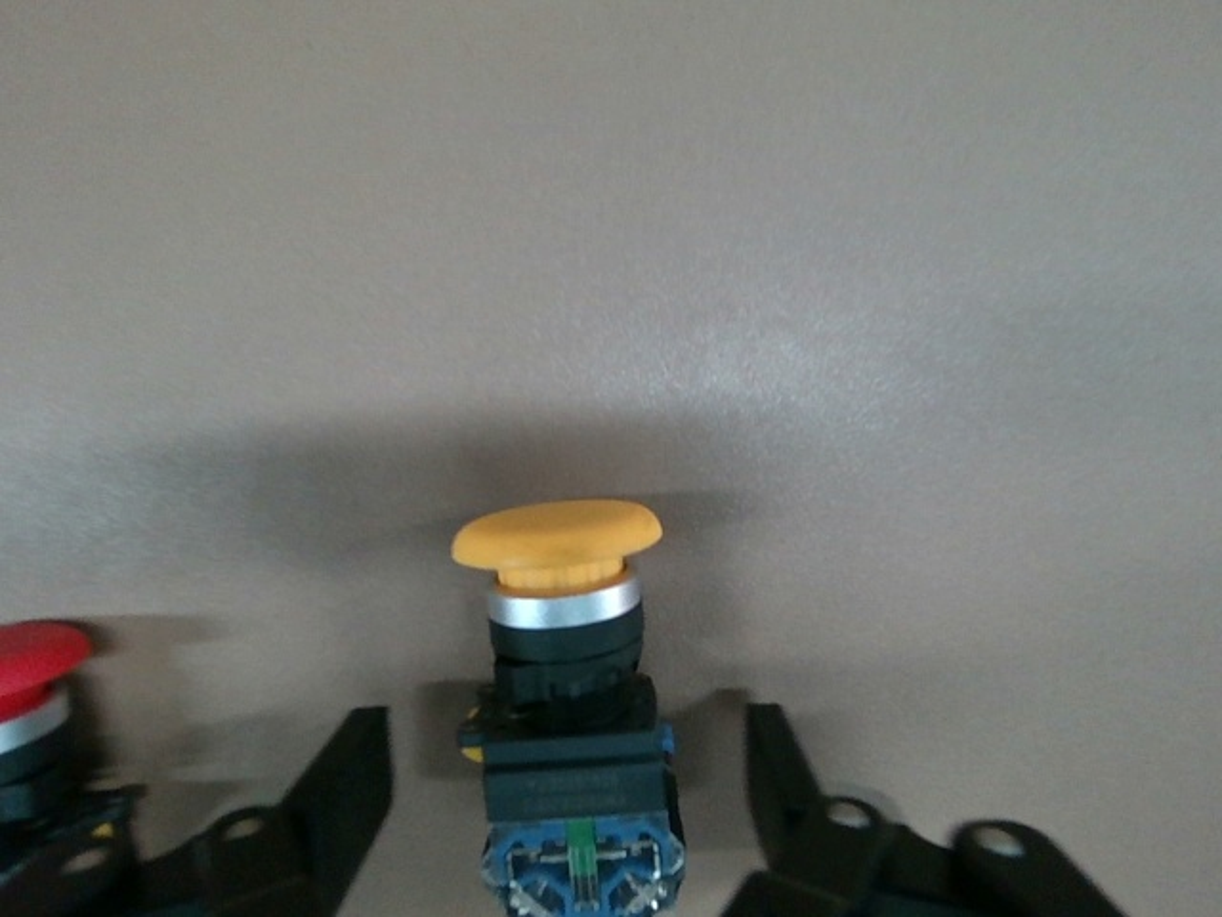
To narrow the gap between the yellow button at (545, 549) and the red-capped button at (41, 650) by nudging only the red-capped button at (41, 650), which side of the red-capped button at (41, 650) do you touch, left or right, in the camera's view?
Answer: left
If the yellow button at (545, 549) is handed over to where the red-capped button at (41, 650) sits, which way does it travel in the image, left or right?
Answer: left
